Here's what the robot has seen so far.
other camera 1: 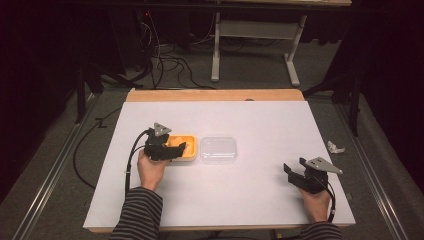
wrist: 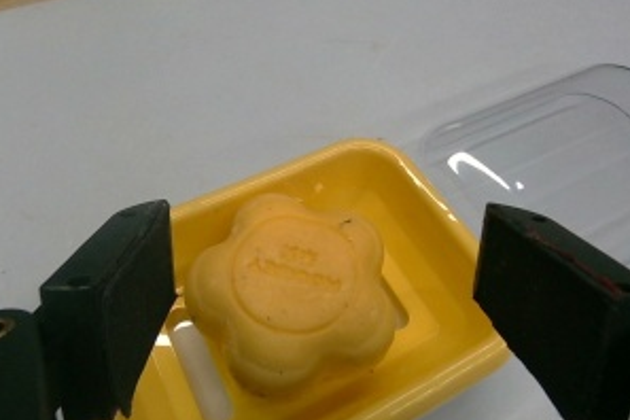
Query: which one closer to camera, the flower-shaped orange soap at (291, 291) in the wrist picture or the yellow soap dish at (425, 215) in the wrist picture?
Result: the flower-shaped orange soap
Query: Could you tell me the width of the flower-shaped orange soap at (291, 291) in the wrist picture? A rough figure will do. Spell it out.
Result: two inches
